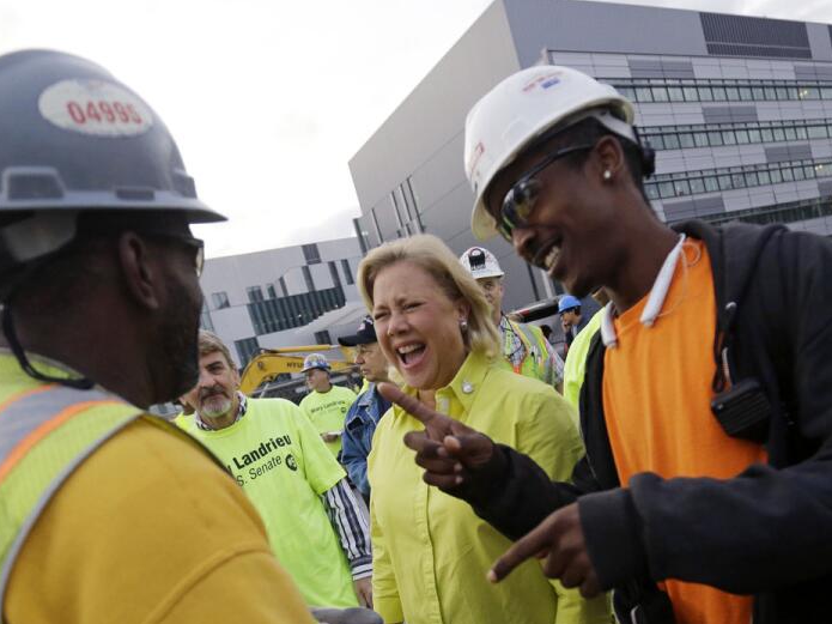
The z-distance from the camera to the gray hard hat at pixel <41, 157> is 0.698 m.
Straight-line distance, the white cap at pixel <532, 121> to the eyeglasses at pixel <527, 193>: 0.090 m.
